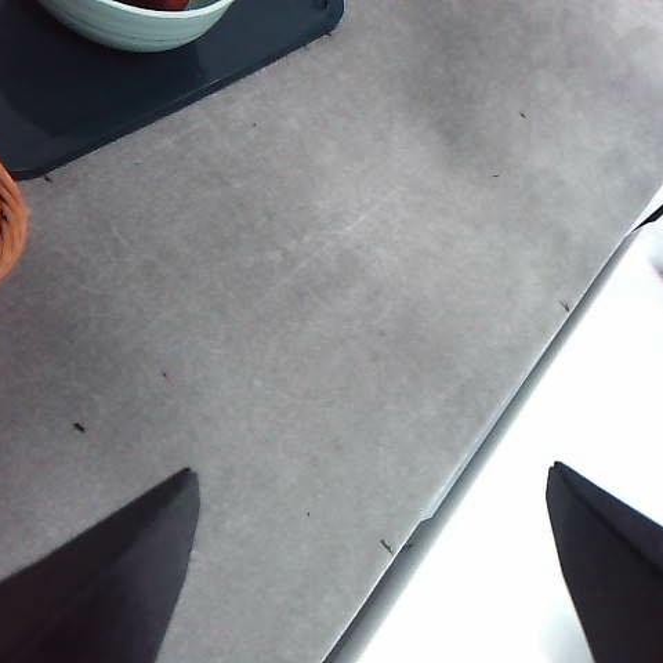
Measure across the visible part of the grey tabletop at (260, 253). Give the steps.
Real span ≈ 26.1 cm
Edge pixels: (109, 145), (492, 418)
Apparent span = √((492 − 109)² + (418 − 145)²) = 470 px
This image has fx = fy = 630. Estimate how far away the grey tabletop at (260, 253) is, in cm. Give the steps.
Depth = focal length × real span / apparent span = 630 × 26.1 / 470 = 35.0 cm
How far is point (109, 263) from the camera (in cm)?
30.3
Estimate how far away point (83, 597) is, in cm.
8.2
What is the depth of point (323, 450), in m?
0.323
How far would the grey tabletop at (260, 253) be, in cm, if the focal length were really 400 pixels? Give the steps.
Depth = focal length × real span / apparent span = 400 × 26.1 / 470 = 22.2 cm
